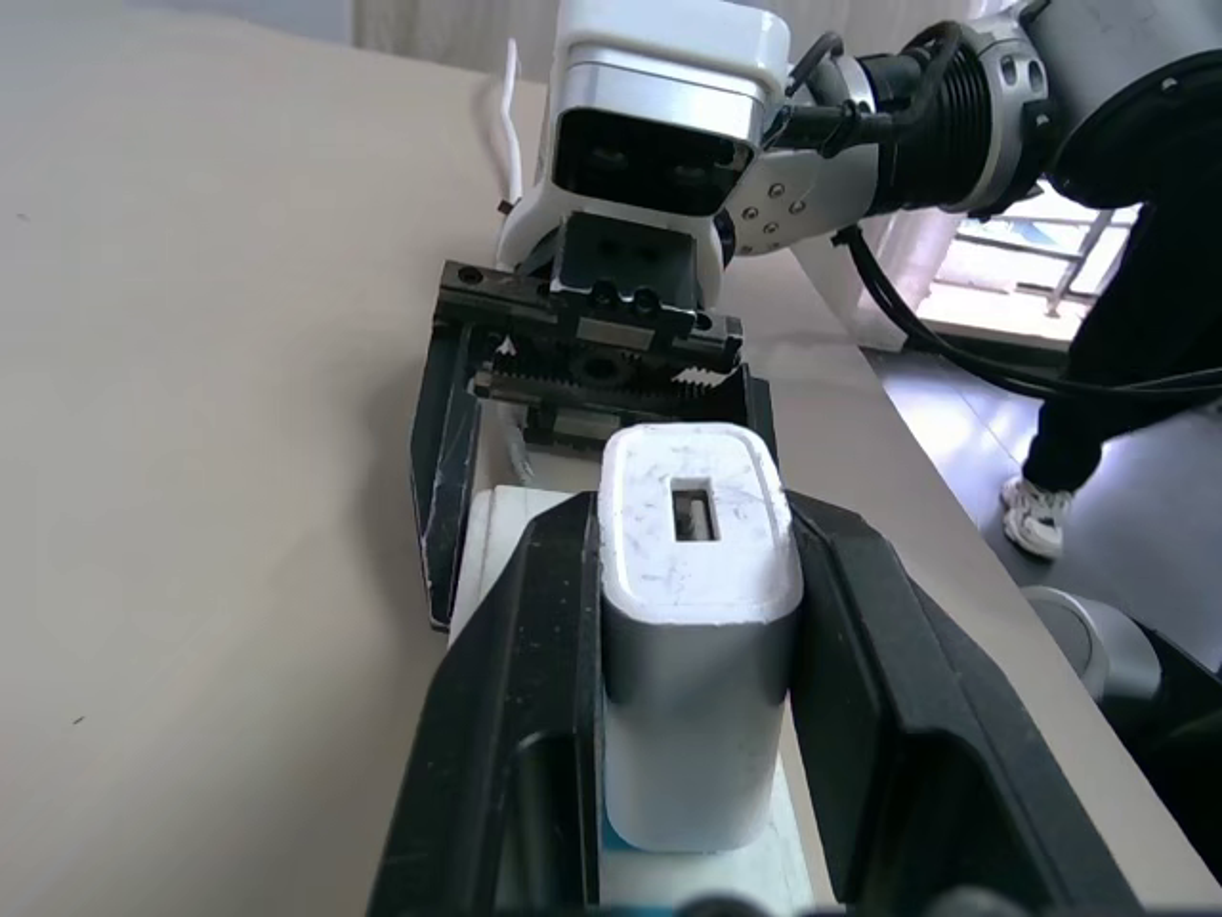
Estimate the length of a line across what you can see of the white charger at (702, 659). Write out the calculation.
Real size ≈ 5.9 cm
Opposite edges: (697, 422), (707, 852)
Size in the image = √((707 - 697)² + (852 - 422)²) = 430 px
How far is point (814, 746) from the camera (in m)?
0.079
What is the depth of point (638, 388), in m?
0.197
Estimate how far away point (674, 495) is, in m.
0.093
